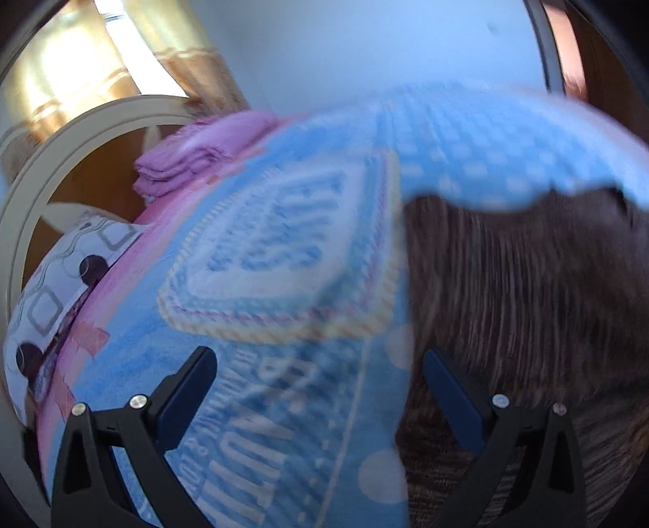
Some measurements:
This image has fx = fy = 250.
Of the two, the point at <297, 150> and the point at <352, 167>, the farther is the point at <297, 150>.
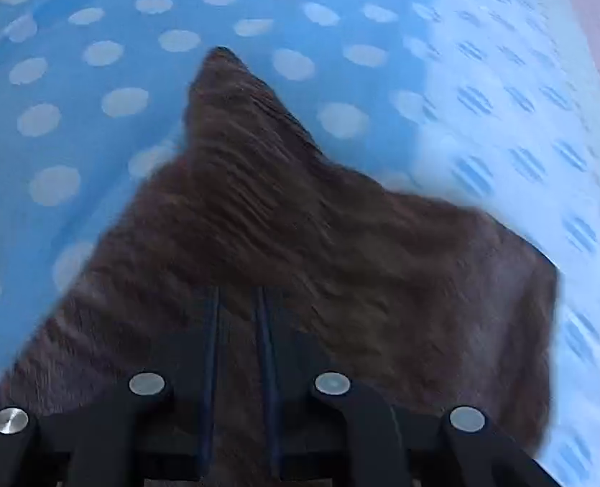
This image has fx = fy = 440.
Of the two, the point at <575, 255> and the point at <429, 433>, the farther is the point at <575, 255>.
